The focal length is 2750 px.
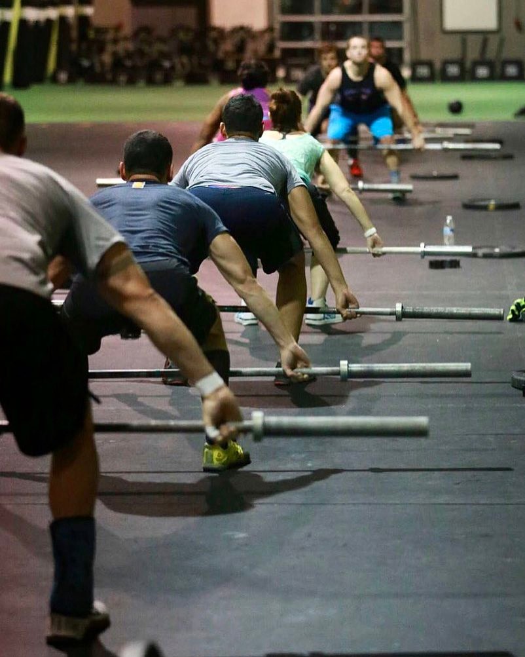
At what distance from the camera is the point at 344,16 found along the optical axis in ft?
200

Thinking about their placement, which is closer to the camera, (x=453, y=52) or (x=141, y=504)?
(x=141, y=504)

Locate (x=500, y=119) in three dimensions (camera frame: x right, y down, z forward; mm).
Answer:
(3593, -3153, 41594)

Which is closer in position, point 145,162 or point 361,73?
point 145,162

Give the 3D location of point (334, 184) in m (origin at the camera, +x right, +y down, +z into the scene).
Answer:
(0.36, -0.73, 13.92)

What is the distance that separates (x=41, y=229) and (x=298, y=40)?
180 feet

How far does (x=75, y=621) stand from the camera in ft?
23.0

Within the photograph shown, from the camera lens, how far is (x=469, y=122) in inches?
1556

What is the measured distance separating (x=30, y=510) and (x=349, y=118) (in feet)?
55.7

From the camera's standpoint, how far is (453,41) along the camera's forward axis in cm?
6053

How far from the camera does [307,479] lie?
9.91 m

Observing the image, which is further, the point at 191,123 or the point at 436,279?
the point at 191,123

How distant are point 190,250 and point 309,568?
2282mm

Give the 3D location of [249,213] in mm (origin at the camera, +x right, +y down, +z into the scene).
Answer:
(-58, -494, 11805)

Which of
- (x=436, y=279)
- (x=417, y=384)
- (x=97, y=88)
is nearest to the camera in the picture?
(x=417, y=384)

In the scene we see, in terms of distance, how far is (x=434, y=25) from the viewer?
199 ft

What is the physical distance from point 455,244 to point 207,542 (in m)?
12.8

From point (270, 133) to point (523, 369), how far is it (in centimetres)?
205

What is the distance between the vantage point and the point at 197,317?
991 cm

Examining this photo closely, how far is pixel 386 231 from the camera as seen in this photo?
74.8 ft

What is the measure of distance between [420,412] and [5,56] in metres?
43.5

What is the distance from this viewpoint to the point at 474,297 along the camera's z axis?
17.0 m

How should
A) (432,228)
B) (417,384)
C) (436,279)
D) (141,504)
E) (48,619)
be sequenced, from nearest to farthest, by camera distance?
(48,619) < (141,504) < (417,384) < (436,279) < (432,228)
